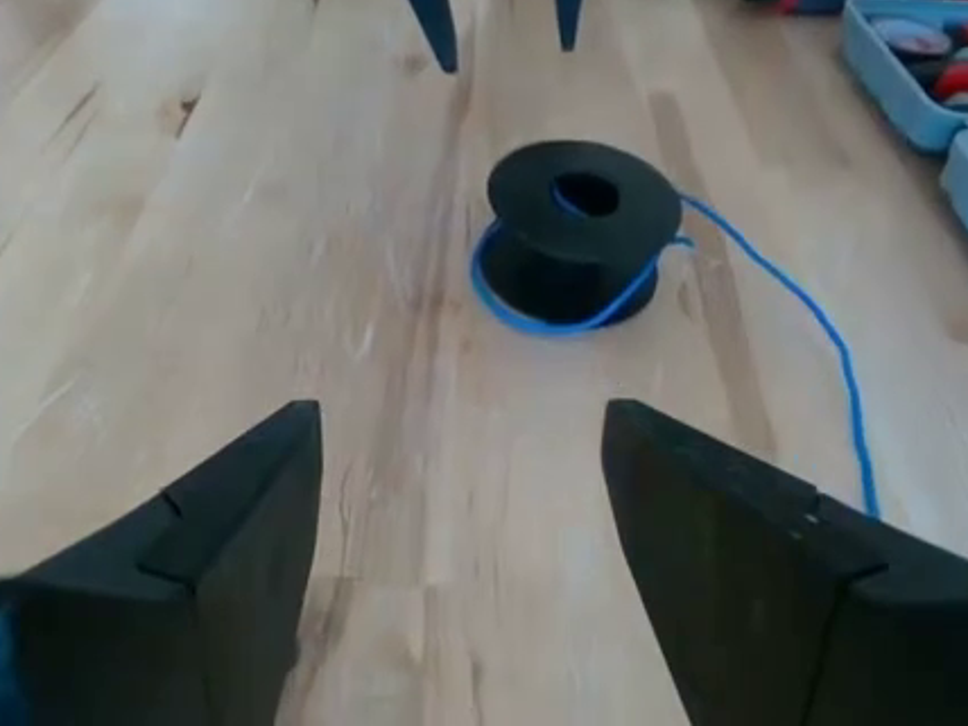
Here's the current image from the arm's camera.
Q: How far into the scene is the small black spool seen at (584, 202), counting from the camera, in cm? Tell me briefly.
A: The small black spool seen at (584, 202) lies at roughly 26.6 centimetres from the camera.
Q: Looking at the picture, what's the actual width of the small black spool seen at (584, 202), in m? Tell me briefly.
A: For the small black spool seen at (584, 202), the width is 0.070 metres.
